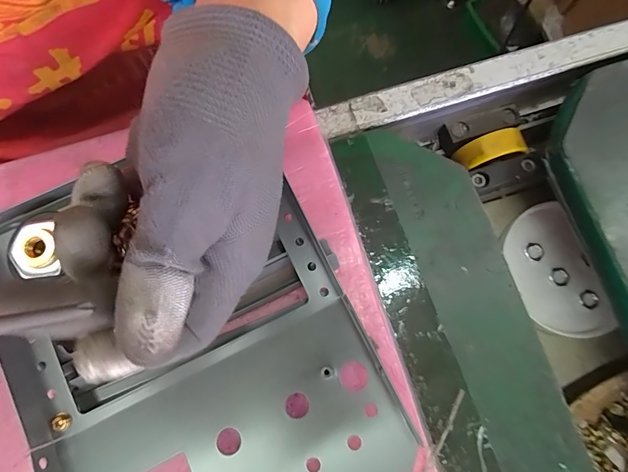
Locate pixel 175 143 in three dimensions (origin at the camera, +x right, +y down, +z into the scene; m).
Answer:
(-0.043, -0.029, 0.124)

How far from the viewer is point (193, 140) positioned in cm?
12.4

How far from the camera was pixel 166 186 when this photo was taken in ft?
0.41

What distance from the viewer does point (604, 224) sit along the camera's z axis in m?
0.23

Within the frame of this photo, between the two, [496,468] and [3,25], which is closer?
[3,25]

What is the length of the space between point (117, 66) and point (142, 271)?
194 mm

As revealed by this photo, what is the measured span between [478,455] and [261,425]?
111 millimetres

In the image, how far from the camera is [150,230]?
0.13 metres

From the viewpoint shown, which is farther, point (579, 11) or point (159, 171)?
point (579, 11)

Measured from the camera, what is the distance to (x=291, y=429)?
0.18m

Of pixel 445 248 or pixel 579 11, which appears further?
pixel 579 11

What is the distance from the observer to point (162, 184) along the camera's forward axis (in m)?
0.12

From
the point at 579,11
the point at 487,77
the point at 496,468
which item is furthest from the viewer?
the point at 579,11

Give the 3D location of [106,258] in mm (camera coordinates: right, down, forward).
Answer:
(-77, 8, 147)

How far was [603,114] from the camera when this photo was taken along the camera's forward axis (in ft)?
0.80

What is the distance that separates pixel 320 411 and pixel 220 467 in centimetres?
5.0

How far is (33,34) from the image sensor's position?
0.607ft

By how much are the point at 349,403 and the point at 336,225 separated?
0.09 meters

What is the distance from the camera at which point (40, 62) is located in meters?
0.20

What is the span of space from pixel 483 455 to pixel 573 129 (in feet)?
0.63

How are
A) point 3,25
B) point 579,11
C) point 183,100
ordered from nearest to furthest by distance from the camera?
1. point 183,100
2. point 3,25
3. point 579,11

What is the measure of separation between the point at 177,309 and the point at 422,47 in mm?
1371

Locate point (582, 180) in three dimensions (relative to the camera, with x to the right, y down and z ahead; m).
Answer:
(0.157, -0.032, 0.232)
